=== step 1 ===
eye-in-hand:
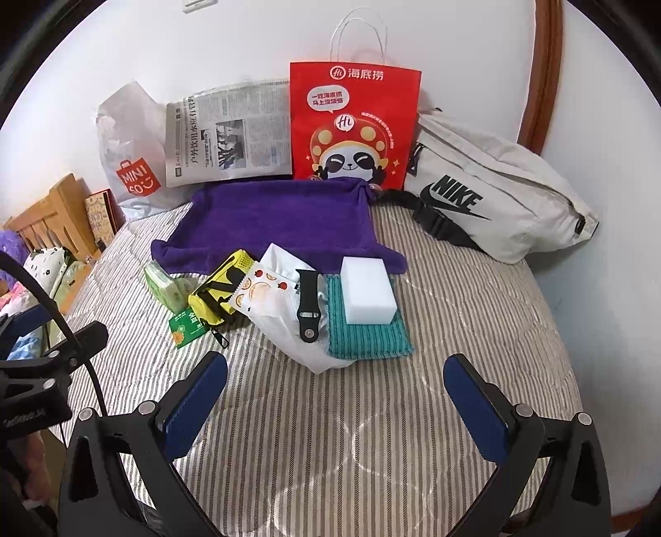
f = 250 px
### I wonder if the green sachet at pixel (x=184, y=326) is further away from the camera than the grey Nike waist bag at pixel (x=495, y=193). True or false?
false

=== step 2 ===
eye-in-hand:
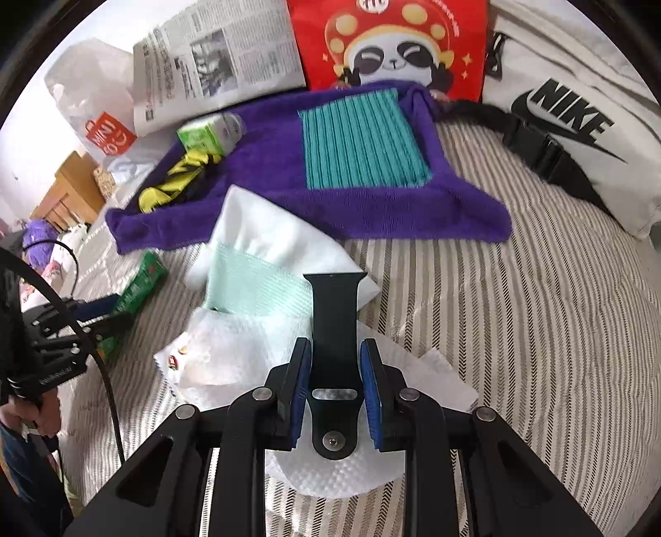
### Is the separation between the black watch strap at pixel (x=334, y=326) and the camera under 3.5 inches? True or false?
false

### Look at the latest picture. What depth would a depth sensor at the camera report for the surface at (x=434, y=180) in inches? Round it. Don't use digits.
six inches

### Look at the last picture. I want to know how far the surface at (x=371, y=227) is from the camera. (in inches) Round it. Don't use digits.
six inches

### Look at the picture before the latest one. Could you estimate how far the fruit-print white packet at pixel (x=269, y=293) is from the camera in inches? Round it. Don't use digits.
eleven inches

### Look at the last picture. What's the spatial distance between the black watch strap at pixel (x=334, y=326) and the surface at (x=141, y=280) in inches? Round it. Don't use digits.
eight inches

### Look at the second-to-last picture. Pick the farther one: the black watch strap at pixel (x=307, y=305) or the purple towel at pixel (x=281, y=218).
the purple towel

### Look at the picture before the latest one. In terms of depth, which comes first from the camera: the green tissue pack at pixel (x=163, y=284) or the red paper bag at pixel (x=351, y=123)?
the green tissue pack

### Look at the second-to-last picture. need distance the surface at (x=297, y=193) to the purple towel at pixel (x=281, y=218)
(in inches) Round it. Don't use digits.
three inches

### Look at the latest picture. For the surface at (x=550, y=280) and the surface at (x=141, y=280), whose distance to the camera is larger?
the surface at (x=141, y=280)

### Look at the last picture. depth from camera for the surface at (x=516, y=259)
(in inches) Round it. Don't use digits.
six inches

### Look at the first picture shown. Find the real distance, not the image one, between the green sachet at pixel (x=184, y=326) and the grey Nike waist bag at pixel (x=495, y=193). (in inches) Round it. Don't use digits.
twenty inches

